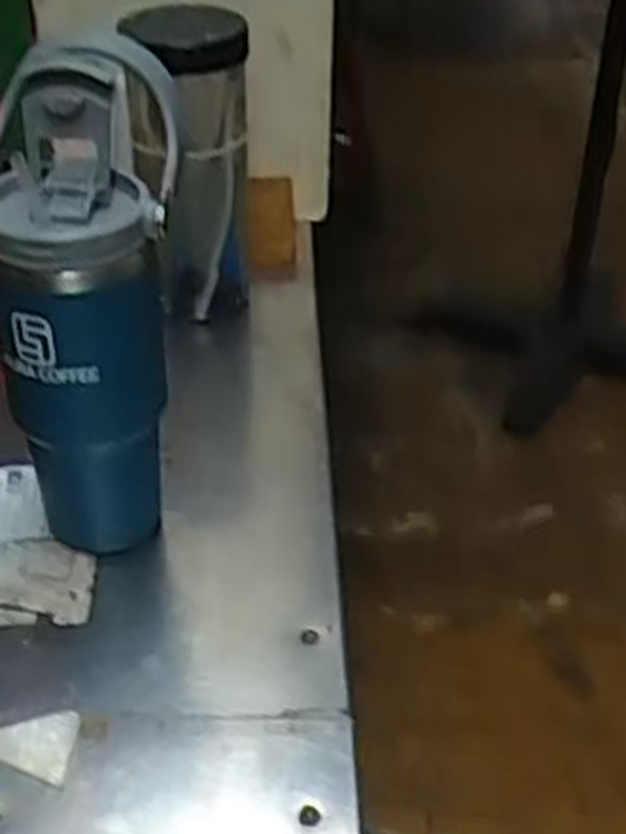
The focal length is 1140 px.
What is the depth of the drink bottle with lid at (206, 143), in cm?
81.9
